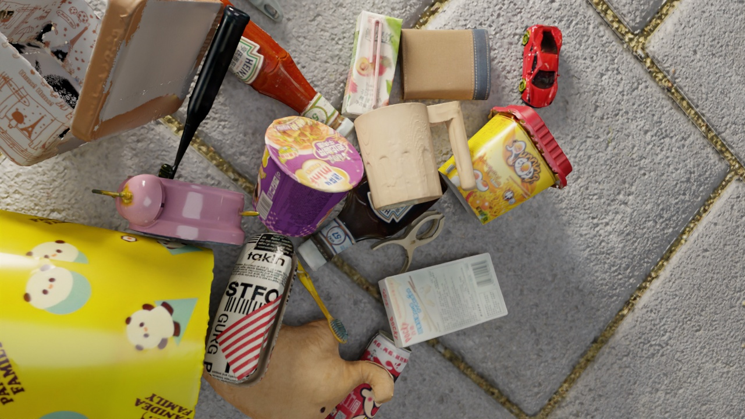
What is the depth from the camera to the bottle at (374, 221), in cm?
65.5
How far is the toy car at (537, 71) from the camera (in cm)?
70.0
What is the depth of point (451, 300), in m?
0.657
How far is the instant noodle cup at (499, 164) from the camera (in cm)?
66.0
